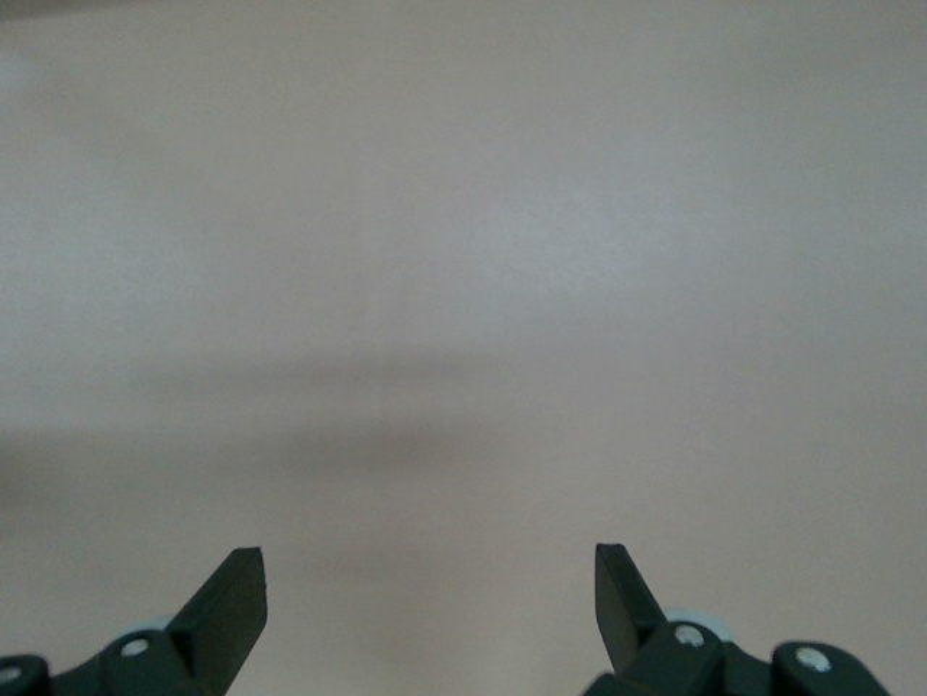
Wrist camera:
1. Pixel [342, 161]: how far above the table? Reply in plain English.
Its height is 0.0 cm.
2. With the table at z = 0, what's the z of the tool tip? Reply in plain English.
The tips are 47.3 cm up.
